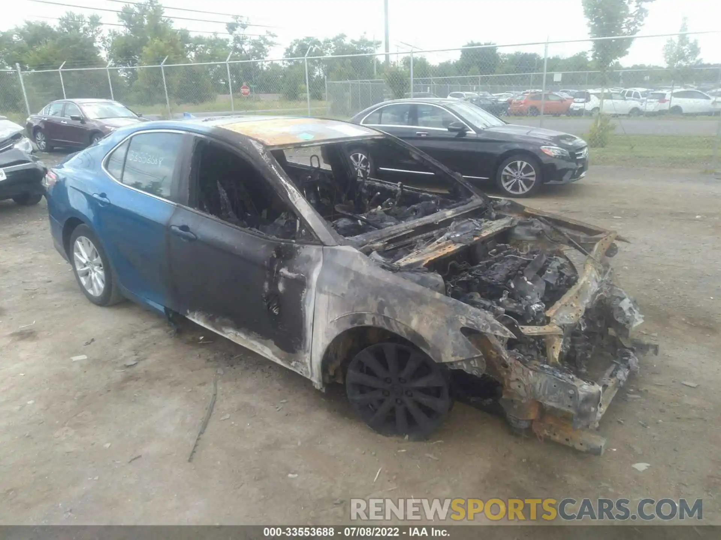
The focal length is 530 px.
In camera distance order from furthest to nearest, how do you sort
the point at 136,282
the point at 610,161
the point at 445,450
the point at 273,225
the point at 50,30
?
the point at 50,30
the point at 610,161
the point at 136,282
the point at 273,225
the point at 445,450

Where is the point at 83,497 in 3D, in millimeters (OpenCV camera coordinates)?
(-1413, 1161, 2721)

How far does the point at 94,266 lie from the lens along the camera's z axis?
4730mm

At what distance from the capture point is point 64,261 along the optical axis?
616cm

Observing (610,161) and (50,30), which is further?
(50,30)

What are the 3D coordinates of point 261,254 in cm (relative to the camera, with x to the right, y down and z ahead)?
(-60, -9, 323)

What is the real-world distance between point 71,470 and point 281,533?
1272mm

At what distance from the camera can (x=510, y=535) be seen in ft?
8.12

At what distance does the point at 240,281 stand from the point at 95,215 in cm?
174

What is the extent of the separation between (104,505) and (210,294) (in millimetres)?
1403

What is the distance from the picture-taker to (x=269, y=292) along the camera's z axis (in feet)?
10.6

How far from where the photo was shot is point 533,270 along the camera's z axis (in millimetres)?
3457

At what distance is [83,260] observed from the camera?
482 centimetres

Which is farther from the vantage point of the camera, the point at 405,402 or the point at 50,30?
the point at 50,30

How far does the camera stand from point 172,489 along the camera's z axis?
276cm

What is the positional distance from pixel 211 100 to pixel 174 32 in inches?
1149

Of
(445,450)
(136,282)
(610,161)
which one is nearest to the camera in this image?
(445,450)

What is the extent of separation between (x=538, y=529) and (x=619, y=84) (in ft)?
45.9

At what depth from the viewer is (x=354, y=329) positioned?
3.06 metres

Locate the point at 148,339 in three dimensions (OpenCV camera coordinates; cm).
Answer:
(-171, 56, 429)

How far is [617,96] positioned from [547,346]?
1386cm

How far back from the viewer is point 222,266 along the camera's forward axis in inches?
135

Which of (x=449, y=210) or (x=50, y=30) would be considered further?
(x=50, y=30)
